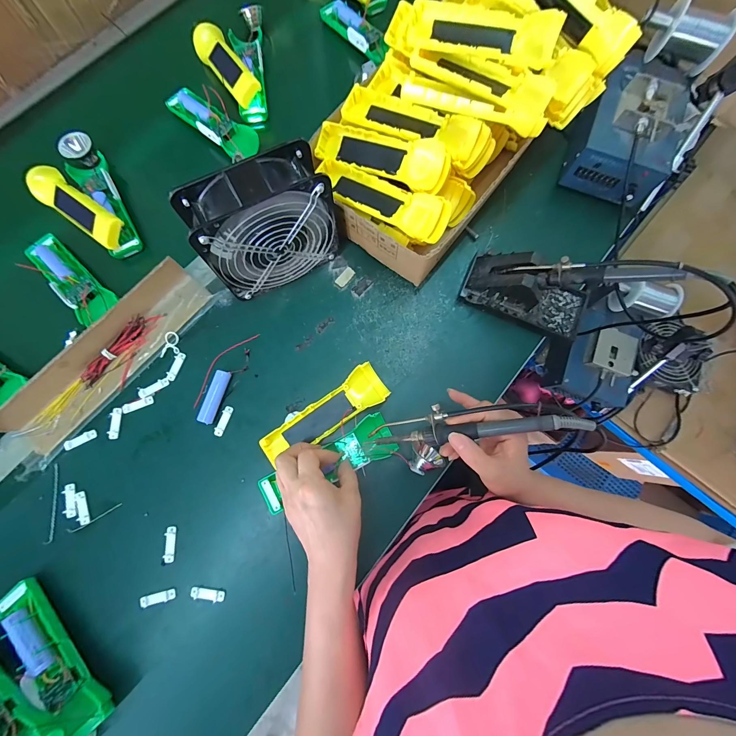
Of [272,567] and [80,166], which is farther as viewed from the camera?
[80,166]

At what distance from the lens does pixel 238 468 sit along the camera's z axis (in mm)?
398

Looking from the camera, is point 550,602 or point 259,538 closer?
point 550,602

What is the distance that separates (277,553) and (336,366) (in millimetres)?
232

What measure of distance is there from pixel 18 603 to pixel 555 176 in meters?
0.864

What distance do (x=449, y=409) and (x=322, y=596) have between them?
0.803 ft

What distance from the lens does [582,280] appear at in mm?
356

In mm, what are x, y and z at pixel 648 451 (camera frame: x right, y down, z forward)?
(527, 156, 606)

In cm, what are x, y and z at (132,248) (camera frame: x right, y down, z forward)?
(-33.1, -16.8, 45.4)

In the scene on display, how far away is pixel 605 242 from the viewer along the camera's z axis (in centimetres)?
47.0

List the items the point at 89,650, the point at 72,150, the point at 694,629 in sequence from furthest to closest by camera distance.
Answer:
the point at 72,150
the point at 89,650
the point at 694,629

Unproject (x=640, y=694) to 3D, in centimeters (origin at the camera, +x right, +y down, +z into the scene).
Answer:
(13.7, 16.4, 16.3)

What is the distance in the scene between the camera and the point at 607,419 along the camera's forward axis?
0.607 metres

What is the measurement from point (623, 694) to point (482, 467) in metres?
0.156

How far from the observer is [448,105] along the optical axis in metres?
0.362

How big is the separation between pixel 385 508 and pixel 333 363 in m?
0.191

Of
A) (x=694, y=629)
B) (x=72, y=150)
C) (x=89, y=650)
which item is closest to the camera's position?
(x=694, y=629)

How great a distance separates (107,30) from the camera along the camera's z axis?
568 mm

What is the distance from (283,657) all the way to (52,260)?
0.565m

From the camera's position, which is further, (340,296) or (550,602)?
(340,296)

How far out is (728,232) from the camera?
0.646m

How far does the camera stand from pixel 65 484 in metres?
0.387

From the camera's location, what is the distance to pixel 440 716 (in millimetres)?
182
